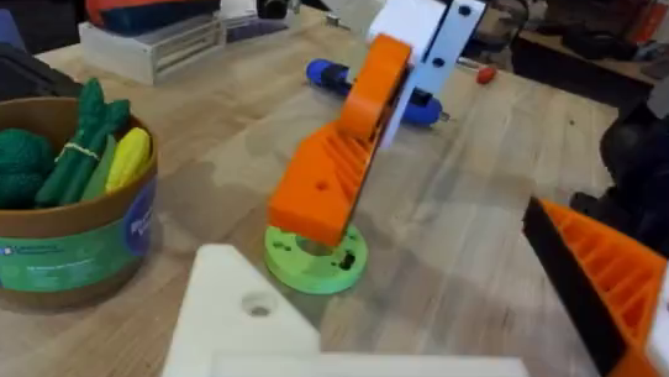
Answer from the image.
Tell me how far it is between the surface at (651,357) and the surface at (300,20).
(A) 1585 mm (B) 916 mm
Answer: B
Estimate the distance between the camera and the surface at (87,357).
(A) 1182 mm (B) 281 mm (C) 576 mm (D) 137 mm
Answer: B
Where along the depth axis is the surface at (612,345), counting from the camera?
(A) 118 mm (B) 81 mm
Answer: A
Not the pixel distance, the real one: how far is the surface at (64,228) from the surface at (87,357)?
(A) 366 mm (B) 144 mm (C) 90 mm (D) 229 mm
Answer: C
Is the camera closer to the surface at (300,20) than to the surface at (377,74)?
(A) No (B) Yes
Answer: A
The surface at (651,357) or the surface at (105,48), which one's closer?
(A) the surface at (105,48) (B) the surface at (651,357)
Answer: B
